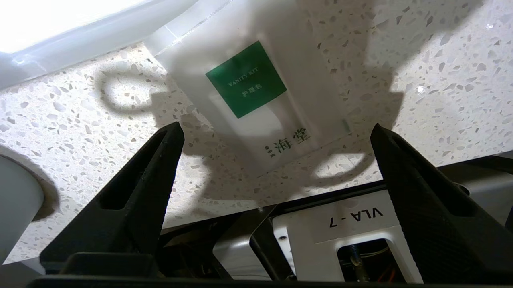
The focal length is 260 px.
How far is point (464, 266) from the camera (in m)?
0.07
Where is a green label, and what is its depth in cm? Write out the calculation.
Location: (245, 79)
Endpoints: (222, 97), (272, 65)
Span in the image = sqrt((272 - 222)^2 + (97 - 65)^2) = 59 px
Real span: about 3.0 cm
Distance = focal length * real span / span in the image = 260 * 3.0 / 59 = 13.2 cm
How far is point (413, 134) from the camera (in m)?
0.15
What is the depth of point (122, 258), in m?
0.07
